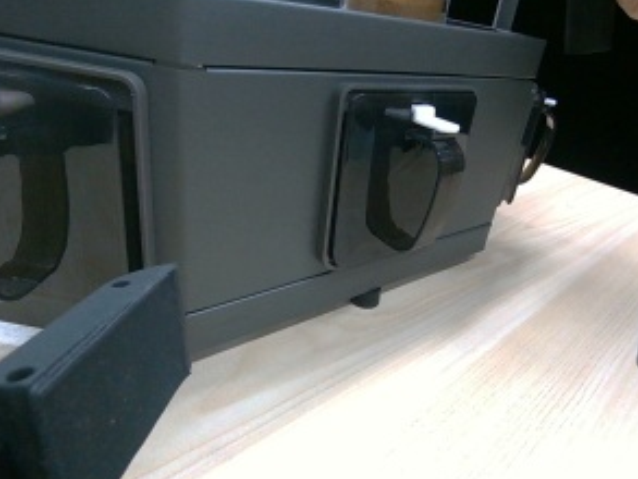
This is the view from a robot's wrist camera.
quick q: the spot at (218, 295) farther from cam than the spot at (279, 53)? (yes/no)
yes
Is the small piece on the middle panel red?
No, it's white.
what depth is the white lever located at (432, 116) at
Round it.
20 cm or so.
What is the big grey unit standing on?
A light wooden surface.
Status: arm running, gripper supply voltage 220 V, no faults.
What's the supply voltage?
The gripper supply voltage is 220 V.
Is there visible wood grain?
Yes, there is.
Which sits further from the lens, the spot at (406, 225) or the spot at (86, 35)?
Farther: the spot at (406, 225)
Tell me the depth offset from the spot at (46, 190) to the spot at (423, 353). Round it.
6 cm more distance.
